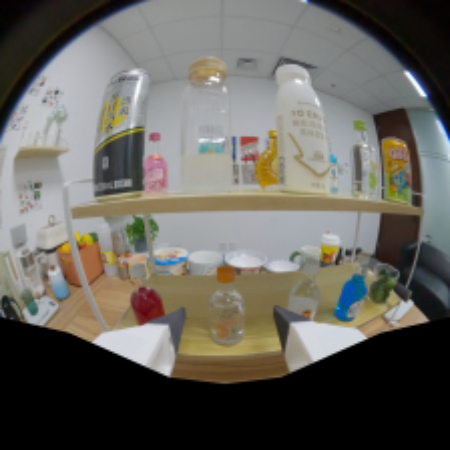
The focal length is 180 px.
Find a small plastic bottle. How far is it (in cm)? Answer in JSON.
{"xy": [228, 308], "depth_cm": 16.0}
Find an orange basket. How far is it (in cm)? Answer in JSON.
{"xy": [91, 260], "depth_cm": 52.9}
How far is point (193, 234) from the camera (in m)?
2.066
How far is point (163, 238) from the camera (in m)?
2.069
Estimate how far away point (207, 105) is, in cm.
11.8
